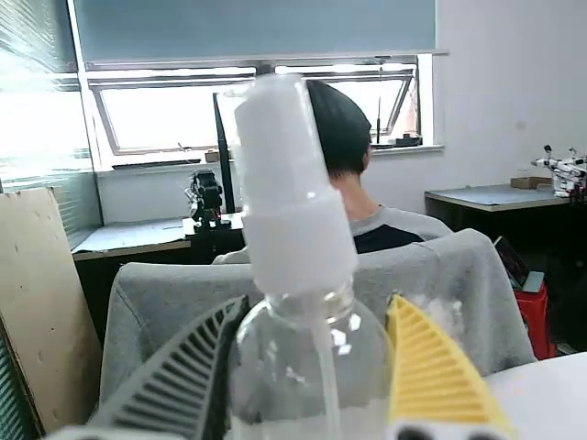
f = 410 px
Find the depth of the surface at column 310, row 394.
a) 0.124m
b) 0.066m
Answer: a
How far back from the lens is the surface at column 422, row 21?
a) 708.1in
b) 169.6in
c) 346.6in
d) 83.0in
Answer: d
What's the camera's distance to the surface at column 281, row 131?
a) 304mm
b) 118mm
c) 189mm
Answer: b
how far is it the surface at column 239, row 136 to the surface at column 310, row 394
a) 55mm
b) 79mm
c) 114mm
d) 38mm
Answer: b
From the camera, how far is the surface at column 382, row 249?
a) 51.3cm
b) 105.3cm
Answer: a
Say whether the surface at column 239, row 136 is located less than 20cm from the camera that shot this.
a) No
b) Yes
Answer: b
